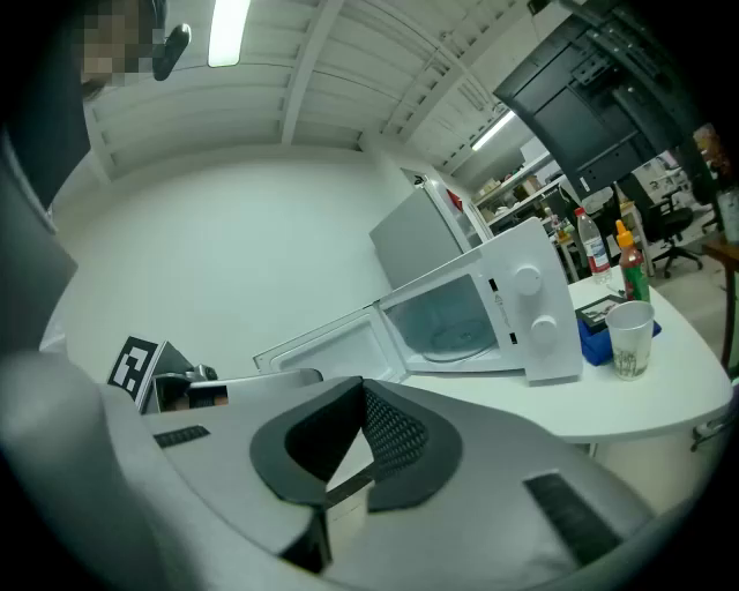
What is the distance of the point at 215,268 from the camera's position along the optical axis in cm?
81.7

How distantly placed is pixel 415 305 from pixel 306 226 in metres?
0.987

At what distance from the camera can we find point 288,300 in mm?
958

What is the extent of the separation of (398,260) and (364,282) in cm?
28.5

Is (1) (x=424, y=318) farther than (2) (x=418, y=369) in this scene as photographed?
Yes

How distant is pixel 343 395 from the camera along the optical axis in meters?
0.082

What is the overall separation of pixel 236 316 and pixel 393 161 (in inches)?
85.61

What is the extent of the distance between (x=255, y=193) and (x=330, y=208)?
607 millimetres

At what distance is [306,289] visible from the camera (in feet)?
3.385

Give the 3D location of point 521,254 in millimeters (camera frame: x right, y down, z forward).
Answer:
(214, -54, 196)

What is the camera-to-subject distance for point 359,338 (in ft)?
1.588

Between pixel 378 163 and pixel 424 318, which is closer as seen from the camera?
pixel 424 318

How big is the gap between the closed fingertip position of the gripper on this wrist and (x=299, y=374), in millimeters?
60

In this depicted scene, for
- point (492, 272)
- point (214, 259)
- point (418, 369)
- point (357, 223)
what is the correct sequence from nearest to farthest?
point (492, 272) → point (418, 369) → point (214, 259) → point (357, 223)

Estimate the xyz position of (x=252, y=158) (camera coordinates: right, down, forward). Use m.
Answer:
(-1.059, -1.227, 1.186)

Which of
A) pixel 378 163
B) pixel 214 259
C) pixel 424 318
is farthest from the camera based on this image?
pixel 378 163

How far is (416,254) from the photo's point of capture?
1.061 meters

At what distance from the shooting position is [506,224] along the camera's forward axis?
9.457 ft

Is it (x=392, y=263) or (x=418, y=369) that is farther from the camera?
(x=392, y=263)

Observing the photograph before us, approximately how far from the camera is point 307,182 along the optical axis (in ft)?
4.442

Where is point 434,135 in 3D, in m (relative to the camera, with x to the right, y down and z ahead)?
(1.130, -2.677, 2.268)

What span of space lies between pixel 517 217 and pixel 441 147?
79.31 inches

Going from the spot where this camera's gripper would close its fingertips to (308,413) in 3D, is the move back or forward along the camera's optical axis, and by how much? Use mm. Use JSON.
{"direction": "back", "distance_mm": 44}

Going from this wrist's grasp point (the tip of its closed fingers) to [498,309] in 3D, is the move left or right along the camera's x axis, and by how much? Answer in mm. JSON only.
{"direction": "right", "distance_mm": 243}

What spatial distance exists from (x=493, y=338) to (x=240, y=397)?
48.2 centimetres

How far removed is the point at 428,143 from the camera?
2432 millimetres

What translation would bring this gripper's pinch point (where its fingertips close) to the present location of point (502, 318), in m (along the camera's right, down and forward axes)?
(0.251, -0.007, 0.164)
